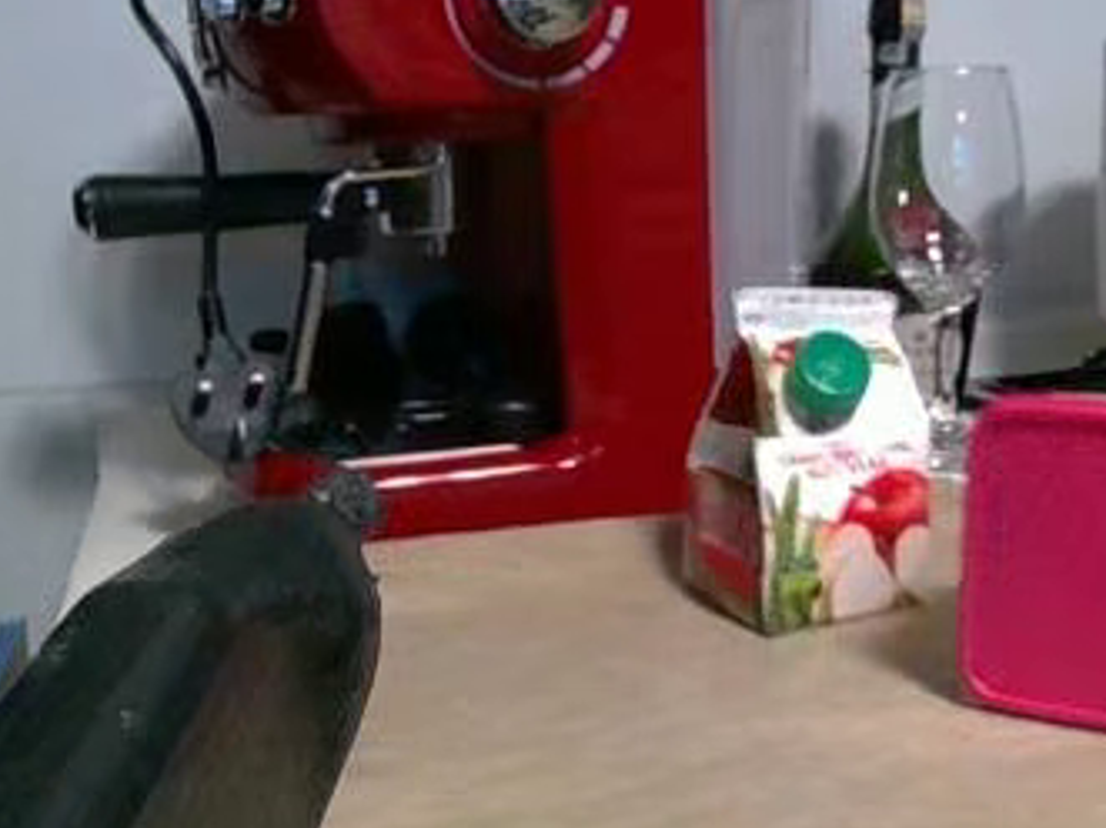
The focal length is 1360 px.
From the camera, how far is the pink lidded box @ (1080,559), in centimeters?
38.4 centimeters.

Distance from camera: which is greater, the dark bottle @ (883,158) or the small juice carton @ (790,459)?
The dark bottle.

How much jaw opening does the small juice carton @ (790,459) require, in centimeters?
9.0 centimeters.

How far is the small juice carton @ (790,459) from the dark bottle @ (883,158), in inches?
12.9 inches.

